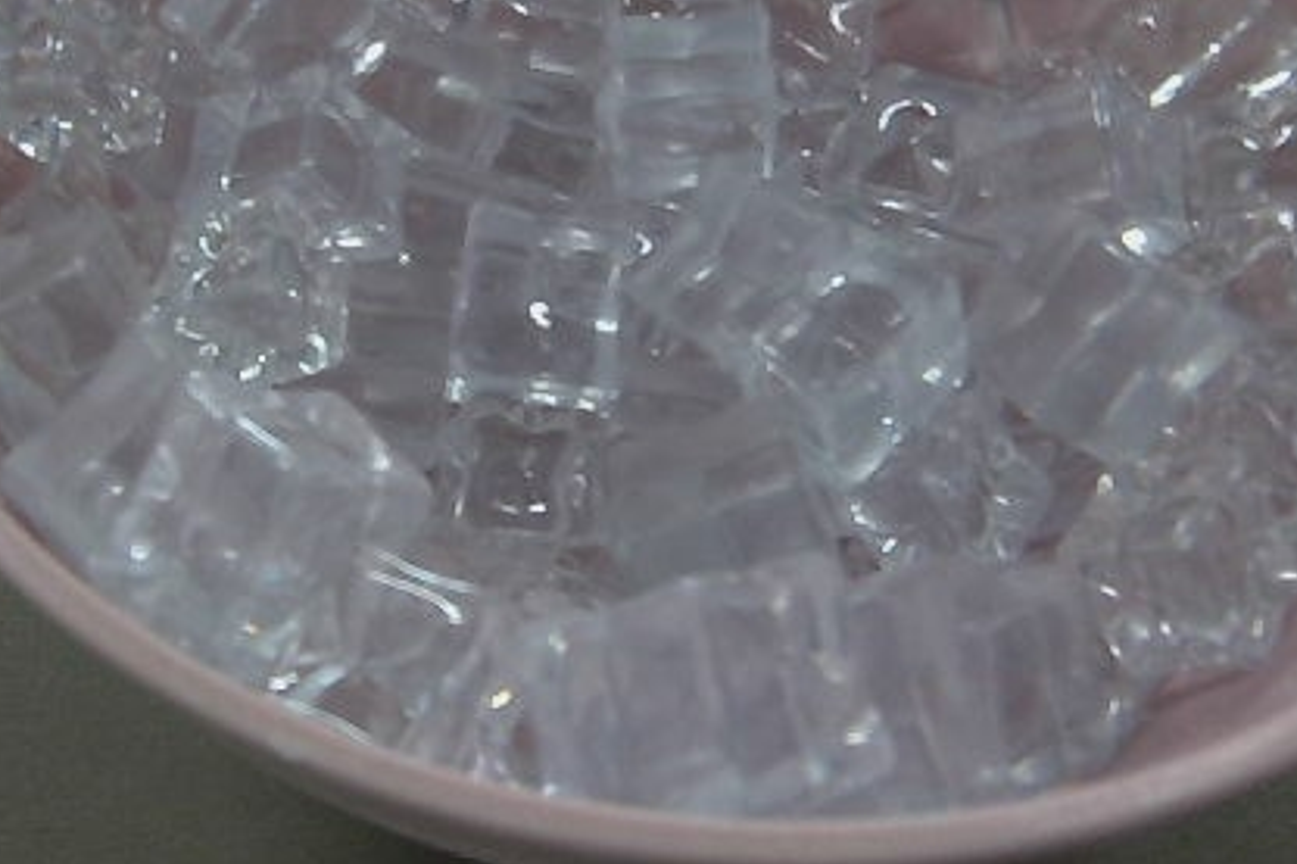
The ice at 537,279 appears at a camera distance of 19.8 centimetres.
